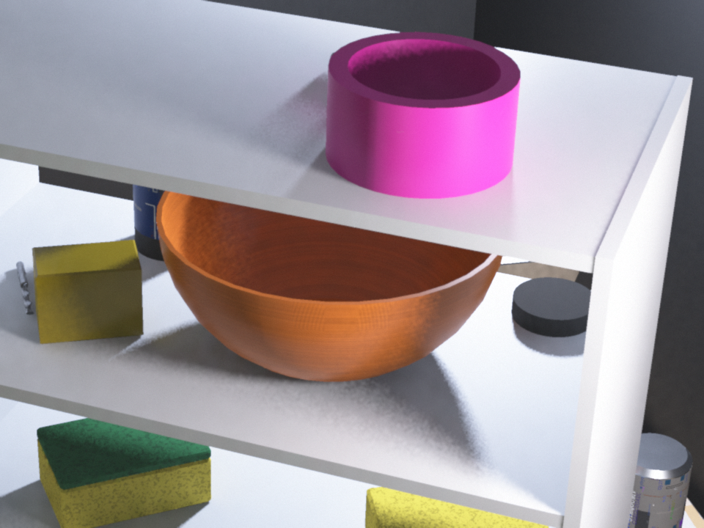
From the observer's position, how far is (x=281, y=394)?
0.944 meters

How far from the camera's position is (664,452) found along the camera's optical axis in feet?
3.960

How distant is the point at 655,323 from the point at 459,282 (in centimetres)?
19.4

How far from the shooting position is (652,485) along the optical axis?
119.0 centimetres

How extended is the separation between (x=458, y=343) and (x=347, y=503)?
0.166 metres

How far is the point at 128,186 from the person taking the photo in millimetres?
1743

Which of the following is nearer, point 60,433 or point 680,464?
point 60,433

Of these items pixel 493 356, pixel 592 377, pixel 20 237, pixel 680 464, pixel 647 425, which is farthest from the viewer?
pixel 647 425

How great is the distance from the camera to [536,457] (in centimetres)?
90.1

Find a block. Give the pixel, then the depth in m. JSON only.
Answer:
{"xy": [88, 291], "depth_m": 0.969}

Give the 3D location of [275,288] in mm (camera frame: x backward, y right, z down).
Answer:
(-1028, -46, 15)

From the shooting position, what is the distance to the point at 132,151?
2.836 ft

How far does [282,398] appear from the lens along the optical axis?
94.1 centimetres

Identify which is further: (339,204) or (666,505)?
(666,505)

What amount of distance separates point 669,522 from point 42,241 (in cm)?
48.1

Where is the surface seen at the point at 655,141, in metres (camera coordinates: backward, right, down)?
(-0.895, 0.159, -0.064)

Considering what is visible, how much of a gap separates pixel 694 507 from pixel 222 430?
0.611 metres

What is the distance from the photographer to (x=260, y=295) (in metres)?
0.876
